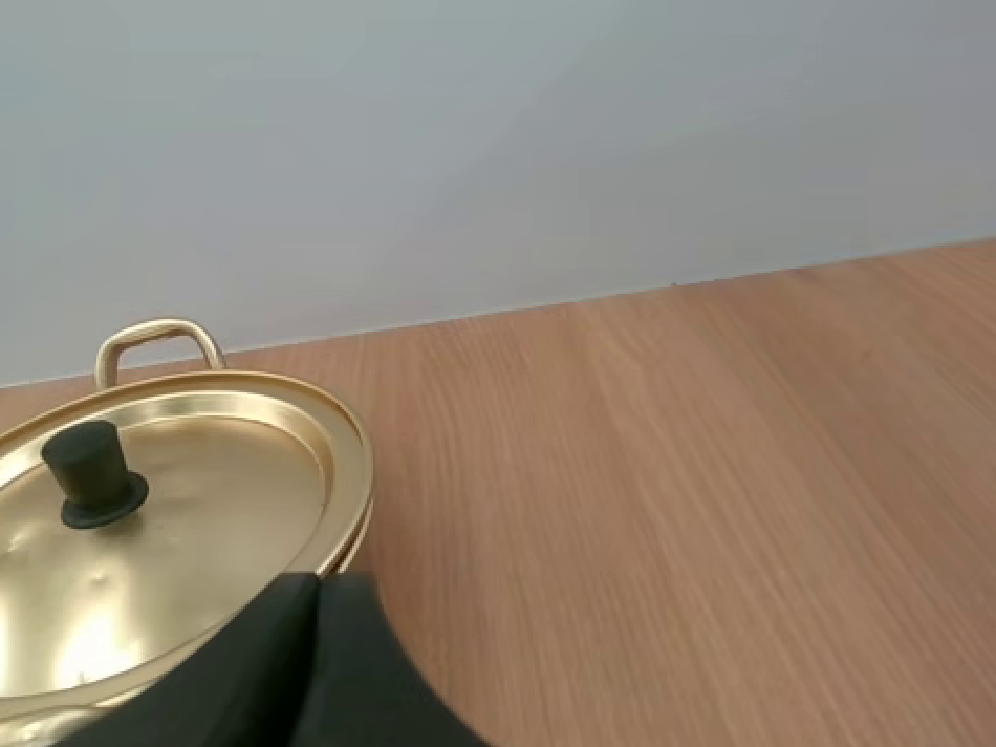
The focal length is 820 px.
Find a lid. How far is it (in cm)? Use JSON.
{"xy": [70, 561], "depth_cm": 24.1}
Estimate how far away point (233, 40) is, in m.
0.411
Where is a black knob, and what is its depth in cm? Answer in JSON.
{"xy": [84, 456], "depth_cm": 24.5}
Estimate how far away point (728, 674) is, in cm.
25.6
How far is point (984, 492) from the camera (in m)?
0.302
